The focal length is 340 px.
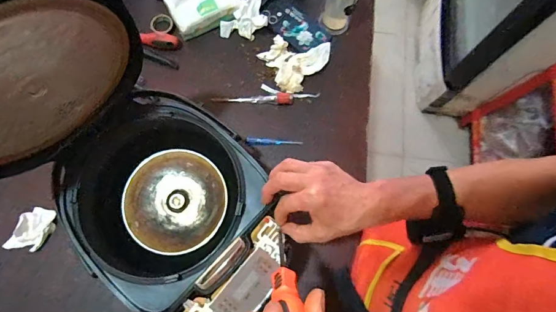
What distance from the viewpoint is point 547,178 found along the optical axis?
38.4cm

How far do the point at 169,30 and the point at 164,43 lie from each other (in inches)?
1.53

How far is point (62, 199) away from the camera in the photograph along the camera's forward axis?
49.0cm

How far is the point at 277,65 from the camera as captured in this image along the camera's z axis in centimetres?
71.0

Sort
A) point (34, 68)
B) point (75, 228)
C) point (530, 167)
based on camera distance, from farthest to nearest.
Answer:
1. point (75, 228)
2. point (530, 167)
3. point (34, 68)

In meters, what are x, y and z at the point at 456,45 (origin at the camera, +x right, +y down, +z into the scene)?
(0.702, -0.436, 1.343)

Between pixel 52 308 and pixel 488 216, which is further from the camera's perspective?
pixel 52 308

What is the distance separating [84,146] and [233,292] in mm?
301

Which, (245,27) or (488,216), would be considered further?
(245,27)

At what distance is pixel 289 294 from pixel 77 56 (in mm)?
347

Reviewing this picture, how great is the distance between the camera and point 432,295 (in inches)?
15.53

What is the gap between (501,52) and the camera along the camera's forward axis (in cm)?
103.9

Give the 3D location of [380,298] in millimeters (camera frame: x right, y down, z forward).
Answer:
(135, 188, 464)

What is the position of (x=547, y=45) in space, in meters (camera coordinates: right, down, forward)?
(0.763, -0.315, 0.974)

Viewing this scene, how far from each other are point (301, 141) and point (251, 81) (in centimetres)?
16.4

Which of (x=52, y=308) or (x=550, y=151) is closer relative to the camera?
(x=52, y=308)

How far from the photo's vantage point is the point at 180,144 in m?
0.59

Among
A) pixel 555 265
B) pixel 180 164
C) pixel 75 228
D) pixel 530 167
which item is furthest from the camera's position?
pixel 180 164

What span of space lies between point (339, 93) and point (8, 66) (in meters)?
0.55

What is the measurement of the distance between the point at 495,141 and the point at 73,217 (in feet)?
4.50

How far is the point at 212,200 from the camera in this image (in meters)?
0.61

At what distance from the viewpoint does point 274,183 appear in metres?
0.44

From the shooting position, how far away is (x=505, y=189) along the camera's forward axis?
15.77 inches
